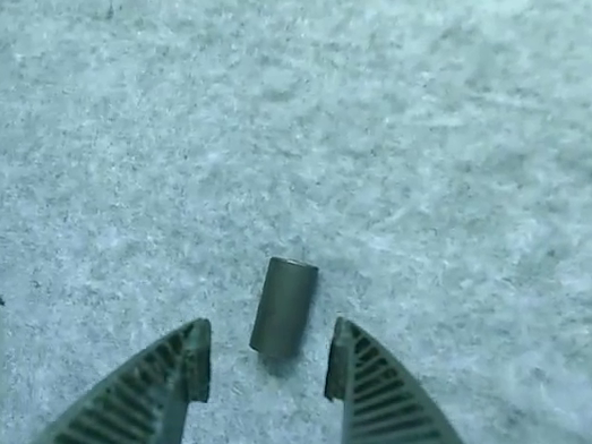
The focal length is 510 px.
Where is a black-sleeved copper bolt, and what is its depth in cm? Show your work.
Position in the image: (290, 282)
Edges: (271, 358), (296, 260)
Span in the image = √((296 − 271)² + (358 − 260)²) = 101 px
True span ≈ 3.5 cm
Distance from the camera = focal length × true span / span in the image = 510 × 3.5 / 101 = 17.7 cm
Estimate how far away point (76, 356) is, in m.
0.230
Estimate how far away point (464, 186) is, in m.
0.171
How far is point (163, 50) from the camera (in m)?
0.233
